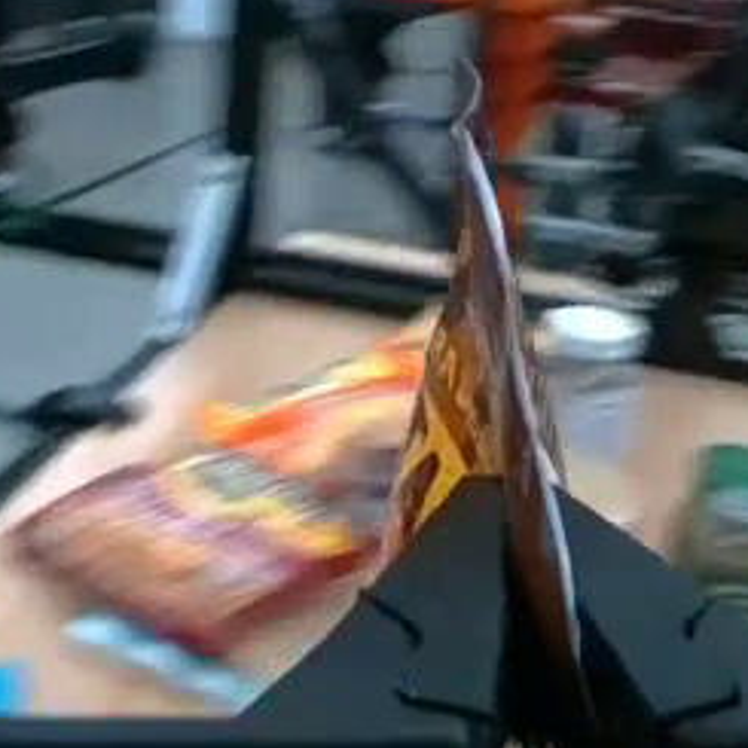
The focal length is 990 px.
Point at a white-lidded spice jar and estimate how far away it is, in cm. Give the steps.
Position in the image: (593, 337)
Edges: (593, 306), (593, 459)
Size in pixels = 459 - 306 = 153 px
Actual size ~ 8.4 cm
Distance from the camera = focal length * actual size / size in pixels = 990 * 8.4 / 153 = 54.4 cm
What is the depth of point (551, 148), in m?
2.479
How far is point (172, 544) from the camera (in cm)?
42.2
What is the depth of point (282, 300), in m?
0.800
